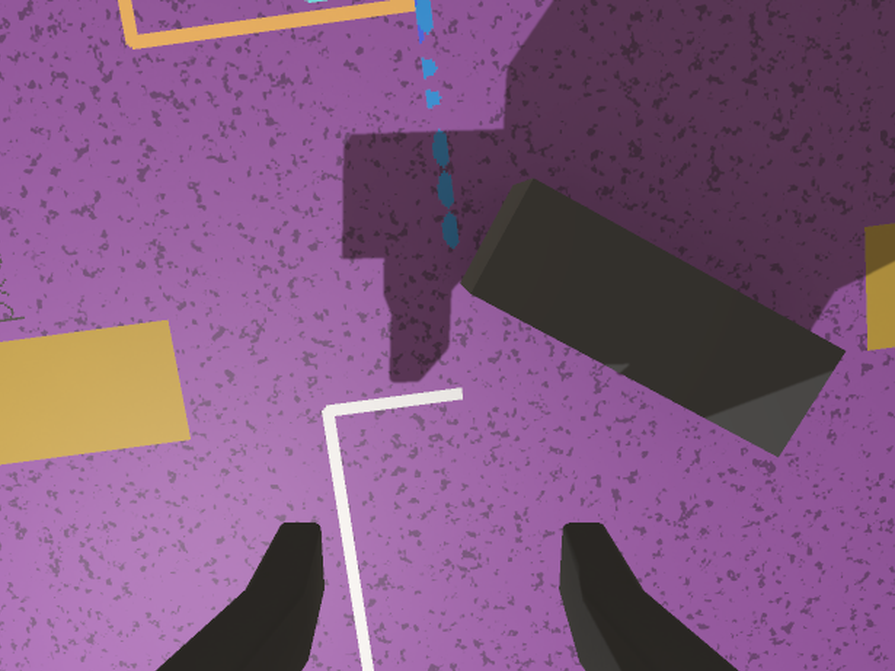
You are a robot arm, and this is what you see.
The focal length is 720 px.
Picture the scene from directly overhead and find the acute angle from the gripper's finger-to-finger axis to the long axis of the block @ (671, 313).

around 28°

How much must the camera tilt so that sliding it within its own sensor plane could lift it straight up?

around 81°

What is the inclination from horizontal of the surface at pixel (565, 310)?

around 0°

